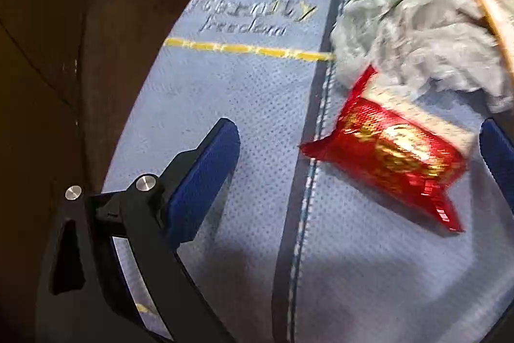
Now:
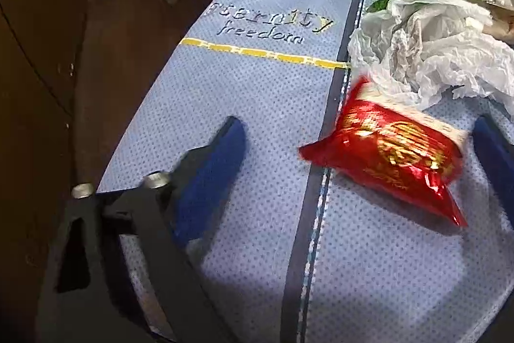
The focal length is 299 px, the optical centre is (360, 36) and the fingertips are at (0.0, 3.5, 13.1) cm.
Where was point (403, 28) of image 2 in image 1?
[390, 17]
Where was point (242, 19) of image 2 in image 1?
[224, 13]
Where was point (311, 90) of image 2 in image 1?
[292, 87]
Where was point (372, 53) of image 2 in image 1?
[357, 43]
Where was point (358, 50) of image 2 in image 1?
[342, 40]
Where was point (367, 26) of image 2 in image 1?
[352, 14]
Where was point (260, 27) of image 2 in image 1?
[241, 21]
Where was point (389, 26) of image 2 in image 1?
[375, 15]
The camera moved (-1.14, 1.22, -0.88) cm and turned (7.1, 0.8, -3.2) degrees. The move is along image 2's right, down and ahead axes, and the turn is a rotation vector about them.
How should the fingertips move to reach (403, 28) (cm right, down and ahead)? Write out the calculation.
In image 1: (390, 17)
Lens distortion: small
Corrected for the turn = (390, 17) rotated by (-7.1, -0.8, 3.2) degrees = (386, 56)
Shift in y = 56 - 28 = 28 px
Pixels from centre = 56 - 36 = 20 px
Depth = (focal length · move down - pixels from centre · move ahead) / shift = (299 · 1.22 - 20 · (-0.88)) / 28 = (364.78 - (-17.6)) / 28 = 382.38 / 28 = 13.7 cm
Right of the camera = (x - centre x) · depth / focal length = (403 - 360) · 13.7 / 299 = 2.0 cm
Down from the camera = (y - centre y) · depth / focal length = (28 - 36) · 13.7 / 299 = -0.4 cm
From the fingertips = (right, down, depth) - fingertips = (2.0, -0.4, 13.7) - (0.0, 3.5, 13.1) = (2.0, -3.9, 0.6) cm
Between the fingers? no
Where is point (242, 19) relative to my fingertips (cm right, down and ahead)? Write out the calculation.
In image 1: (224, 13)
Lens distortion: too large to triangulate
Depth by eye ≈ 17.5 cm
Right of the camera ≈ -7.3 cm
Down from the camera ≈ -1.0 cm
From the fingertips = (right, down, depth) - fingertips = (-7.3, -1.0, 17.5) - (0.0, 3.5, 13.1) = (-7.3, -4.5, 4.4) cm
Between the fingers? no
